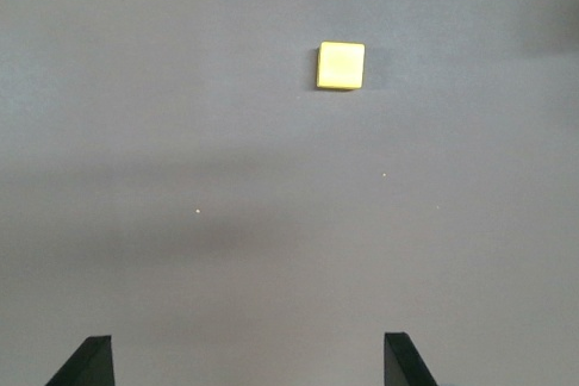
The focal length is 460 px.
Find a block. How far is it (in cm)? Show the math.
Position in the image: (340, 66)
Edge pixels: (339, 91), (342, 42)
Apparent span = √((342 - 339)² + (91 - 42)²) = 49 px
Real span ≈ 5.5 cm
Depth = focal length · real span / apparent span = 460 · 5.5 / 49 = 51.6 cm
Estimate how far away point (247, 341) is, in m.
0.634
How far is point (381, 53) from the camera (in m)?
0.568
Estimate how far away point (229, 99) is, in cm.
58.3
